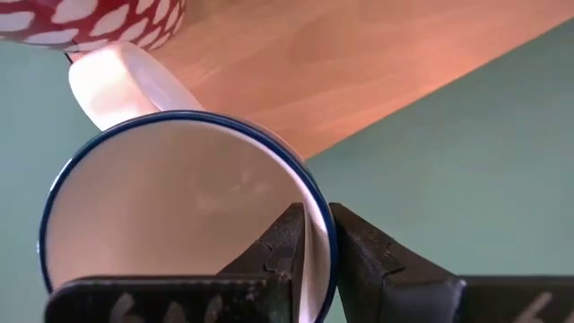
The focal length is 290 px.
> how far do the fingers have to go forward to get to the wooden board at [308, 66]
Approximately 0.079 m
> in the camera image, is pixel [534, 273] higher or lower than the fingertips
Lower
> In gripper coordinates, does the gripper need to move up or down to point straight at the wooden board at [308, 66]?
Up
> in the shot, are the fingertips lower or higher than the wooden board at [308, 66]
Lower
